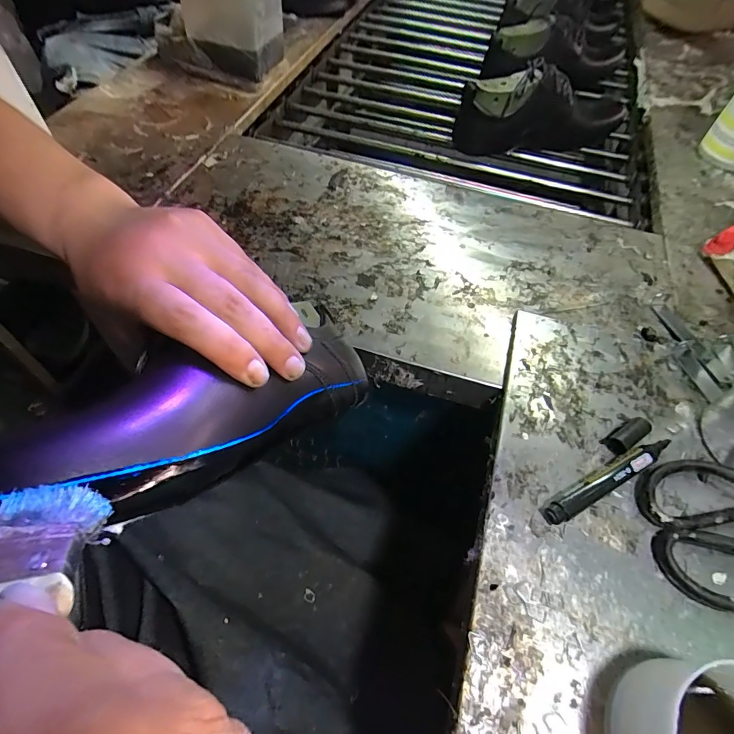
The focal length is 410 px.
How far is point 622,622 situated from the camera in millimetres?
262

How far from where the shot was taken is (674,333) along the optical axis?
1.417 feet

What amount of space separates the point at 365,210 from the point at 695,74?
806 mm

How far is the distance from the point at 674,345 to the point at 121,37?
1331mm

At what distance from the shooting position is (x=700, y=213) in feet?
1.85

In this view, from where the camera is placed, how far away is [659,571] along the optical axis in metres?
0.28

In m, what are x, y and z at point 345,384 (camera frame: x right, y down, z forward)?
(-0.015, 0.013, 0.282)

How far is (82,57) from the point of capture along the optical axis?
0.95 meters

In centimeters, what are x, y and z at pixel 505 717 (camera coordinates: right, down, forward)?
(8.2, 20.9, 22.7)

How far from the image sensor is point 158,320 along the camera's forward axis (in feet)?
0.64

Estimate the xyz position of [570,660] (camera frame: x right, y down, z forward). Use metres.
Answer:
(0.129, 0.187, 0.248)

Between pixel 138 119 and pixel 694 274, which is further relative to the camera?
pixel 138 119

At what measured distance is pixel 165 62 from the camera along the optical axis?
0.72 metres

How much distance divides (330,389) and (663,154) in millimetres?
686

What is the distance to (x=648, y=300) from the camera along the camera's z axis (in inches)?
17.94

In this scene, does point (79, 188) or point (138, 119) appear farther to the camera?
point (138, 119)

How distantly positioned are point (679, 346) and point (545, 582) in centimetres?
27.7

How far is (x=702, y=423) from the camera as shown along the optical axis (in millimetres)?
356

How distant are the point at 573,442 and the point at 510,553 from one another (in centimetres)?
11.2

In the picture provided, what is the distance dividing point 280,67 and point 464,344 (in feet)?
2.03

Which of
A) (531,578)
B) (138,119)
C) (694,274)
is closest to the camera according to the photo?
(531,578)

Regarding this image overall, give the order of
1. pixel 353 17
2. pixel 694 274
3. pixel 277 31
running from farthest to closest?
pixel 353 17, pixel 277 31, pixel 694 274

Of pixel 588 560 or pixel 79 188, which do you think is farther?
pixel 588 560
